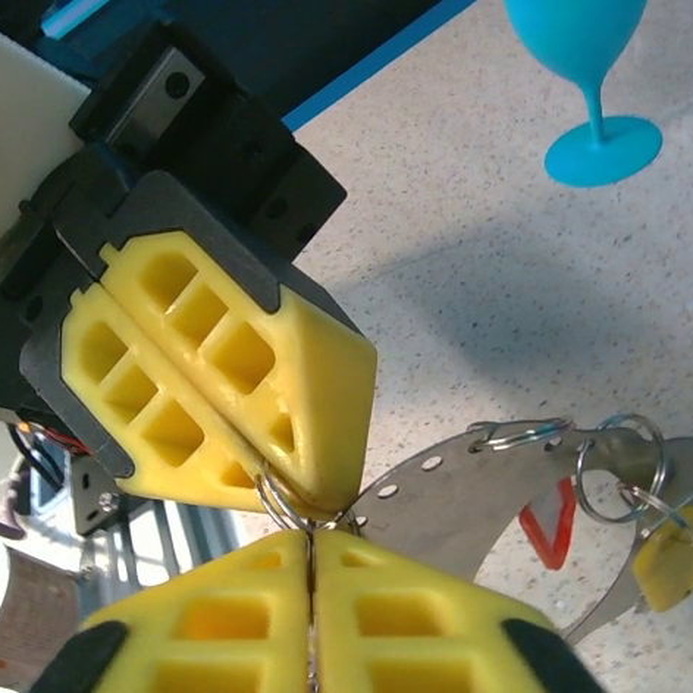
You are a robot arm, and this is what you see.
Query: gripper right or left of the teal cup near (588, 77)?
Result: left
Query: Can you tell me which way the gripper should slide sideways to line up with the keys near (671, 564)?
Result: right
Query: Relative to where the keys near (671, 564) is in the frame, is the teal cup near (588, 77) up or down?
Result: up
